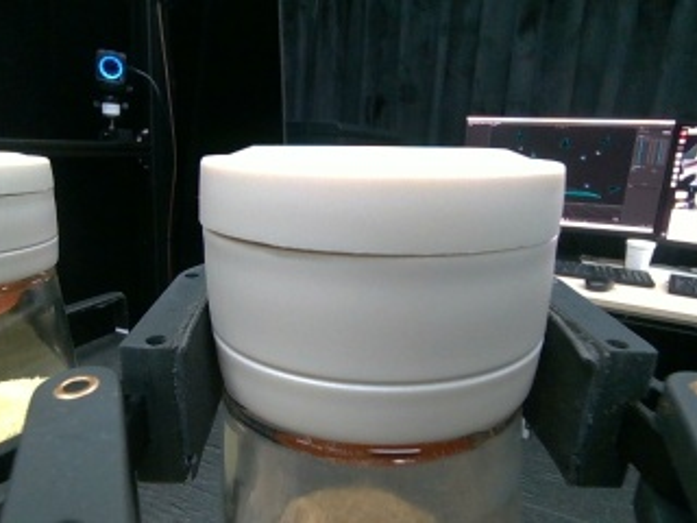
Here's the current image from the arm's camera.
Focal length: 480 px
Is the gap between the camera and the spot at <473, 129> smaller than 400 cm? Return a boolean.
true
